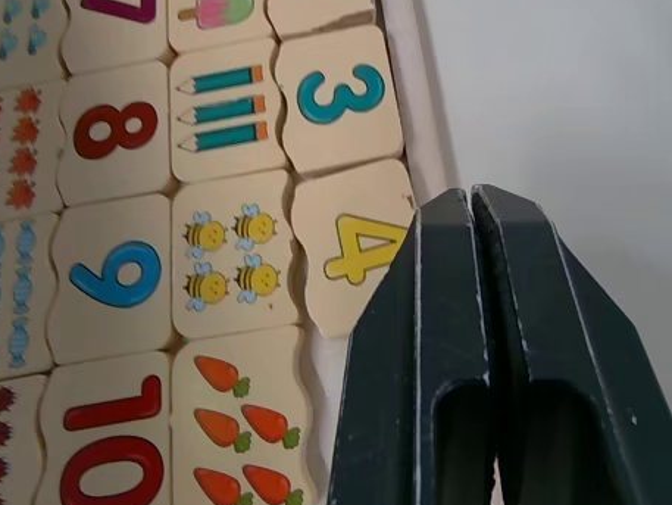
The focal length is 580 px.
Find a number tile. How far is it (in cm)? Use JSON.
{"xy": [111, 251], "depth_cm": 13.4}
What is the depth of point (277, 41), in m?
0.152
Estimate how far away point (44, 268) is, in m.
0.134
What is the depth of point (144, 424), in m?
0.120
